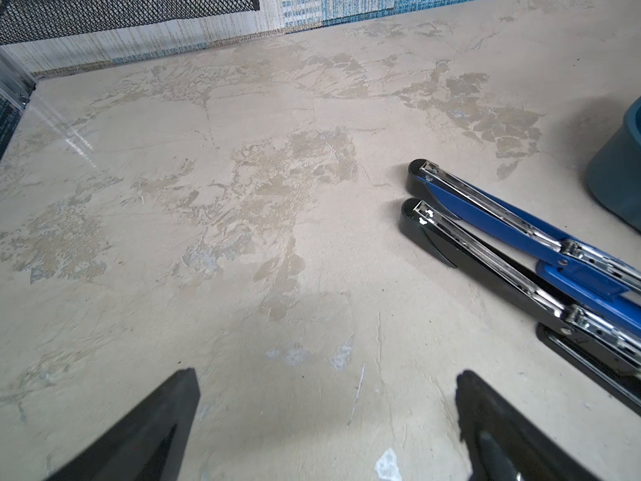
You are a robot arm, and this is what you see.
Query: In this image, how far are the gripper's fingertips from the long blue stapler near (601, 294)?
Result: 9.8 in
